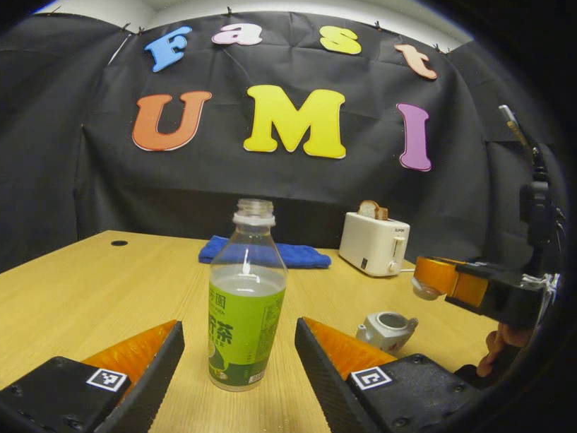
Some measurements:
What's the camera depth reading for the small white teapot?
21.3 cm
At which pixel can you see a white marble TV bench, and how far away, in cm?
Can't see any white marble TV bench
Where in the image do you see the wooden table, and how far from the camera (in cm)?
x=82, y=306, 19.5 cm
